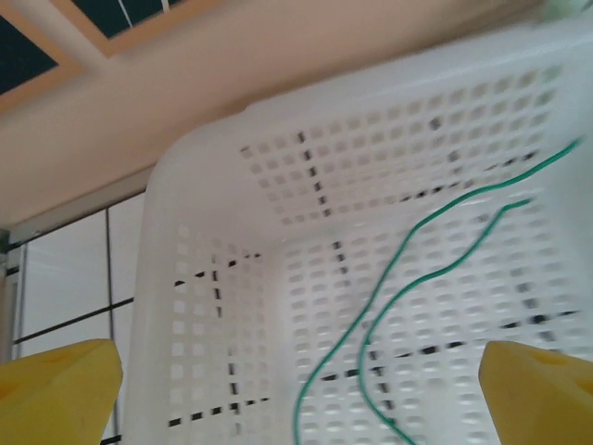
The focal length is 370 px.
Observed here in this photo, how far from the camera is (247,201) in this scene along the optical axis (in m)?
0.24

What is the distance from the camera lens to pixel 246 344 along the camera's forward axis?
242 millimetres

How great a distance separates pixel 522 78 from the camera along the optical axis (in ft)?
0.56

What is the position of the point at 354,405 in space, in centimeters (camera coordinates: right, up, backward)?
(3.7, -11.2, -22.6)

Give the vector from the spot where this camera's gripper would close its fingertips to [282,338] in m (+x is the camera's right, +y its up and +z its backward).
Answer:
(-0.010, -0.044, -0.158)

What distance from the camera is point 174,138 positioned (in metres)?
0.34

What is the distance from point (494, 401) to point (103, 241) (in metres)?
0.34

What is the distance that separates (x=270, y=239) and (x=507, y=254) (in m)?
0.16

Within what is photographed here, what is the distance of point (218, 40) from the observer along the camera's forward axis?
0.27 meters

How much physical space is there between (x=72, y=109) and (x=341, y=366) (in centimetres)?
28.3

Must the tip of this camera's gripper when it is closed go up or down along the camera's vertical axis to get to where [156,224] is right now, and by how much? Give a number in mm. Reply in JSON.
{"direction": "up", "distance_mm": 34}

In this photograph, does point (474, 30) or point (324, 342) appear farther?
point (474, 30)

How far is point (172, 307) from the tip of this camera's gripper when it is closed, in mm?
109

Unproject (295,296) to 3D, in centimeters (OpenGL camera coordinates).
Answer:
(0.0, -5.1, -26.0)

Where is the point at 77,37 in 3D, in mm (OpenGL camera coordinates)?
(-146, 125, -243)

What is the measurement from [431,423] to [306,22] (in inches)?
11.08

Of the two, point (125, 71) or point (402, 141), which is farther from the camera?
point (125, 71)

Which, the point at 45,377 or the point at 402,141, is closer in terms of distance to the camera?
the point at 45,377

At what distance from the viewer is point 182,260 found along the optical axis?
19.8 centimetres

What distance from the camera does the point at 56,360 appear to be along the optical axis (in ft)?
0.26

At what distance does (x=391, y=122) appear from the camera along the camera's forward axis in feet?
0.64

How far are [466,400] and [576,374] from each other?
0.16 metres

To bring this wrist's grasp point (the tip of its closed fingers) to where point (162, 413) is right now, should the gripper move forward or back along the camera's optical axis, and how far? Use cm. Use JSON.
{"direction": "forward", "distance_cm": 6.8}

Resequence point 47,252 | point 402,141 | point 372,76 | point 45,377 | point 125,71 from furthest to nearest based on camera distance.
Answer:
point 47,252 → point 125,71 → point 402,141 → point 372,76 → point 45,377

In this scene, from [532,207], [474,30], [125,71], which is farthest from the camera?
[474,30]

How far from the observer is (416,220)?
0.825ft

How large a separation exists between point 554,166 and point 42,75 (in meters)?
0.34
